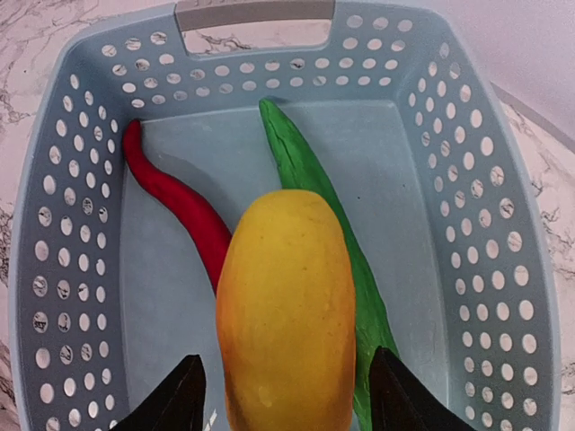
<question>Length of the straight line joining the red chili @ column 175, row 202 and the green pod @ column 305, row 171 (cm)? Reply in plain English.</question>
<answer>My estimate is 7.4 cm.</answer>
<question>Length of the straight line joining the blue basket @ column 252, row 13 and the yellow-orange mango @ column 283, row 305 (cm)? Reply in plain English.</question>
<answer>My estimate is 13.4 cm.</answer>
<question>Length of the straight line joining the spot at column 410, row 363 and the spot at column 437, row 21 (cm)? Reply in plain English.</question>
<answer>My estimate is 19.0 cm.</answer>
<question>Length of the straight line joining the spot at column 124, row 162 and the spot at column 249, row 390 (cm)? Reply in plain English.</question>
<answer>My estimate is 16.2 cm.</answer>
<question>Length of the straight line joining the spot at column 83, row 118 and the spot at column 33, row 256 (cm)? Reply in plain English.</question>
<answer>My estimate is 8.0 cm.</answer>
<question>How much more remote from the camera is the blue basket @ column 252, row 13 than the yellow-orange mango @ column 283, row 305 (cm)? Reply in plain English.</question>
<answer>Depth difference is 4.0 cm.</answer>
<question>Which one is more in the foreground, the spot at column 83, row 118 or the spot at column 249, row 390? Reply in plain English.</question>
<answer>The spot at column 249, row 390 is in front.</answer>
<question>Quick one: depth of the spot at column 33, row 256 (cm)? Reply in plain English.</question>
<answer>Roughly 9.7 cm.</answer>
